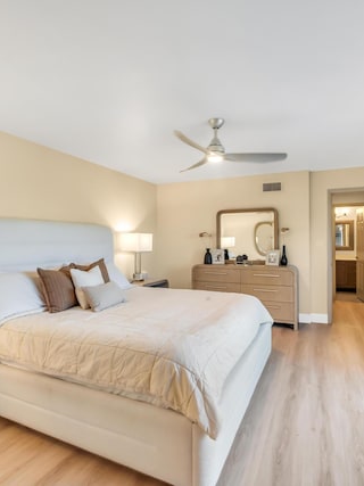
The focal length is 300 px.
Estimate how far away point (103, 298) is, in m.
2.648
